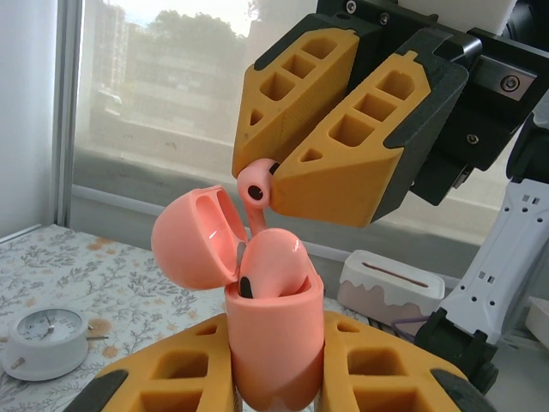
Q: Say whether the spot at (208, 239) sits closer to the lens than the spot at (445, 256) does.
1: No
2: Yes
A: 2
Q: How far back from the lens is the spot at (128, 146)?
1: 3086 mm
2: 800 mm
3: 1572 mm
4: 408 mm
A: 2
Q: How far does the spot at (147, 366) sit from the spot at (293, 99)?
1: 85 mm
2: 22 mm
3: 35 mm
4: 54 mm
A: 1
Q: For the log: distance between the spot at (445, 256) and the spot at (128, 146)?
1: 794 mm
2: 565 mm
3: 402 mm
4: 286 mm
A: 1
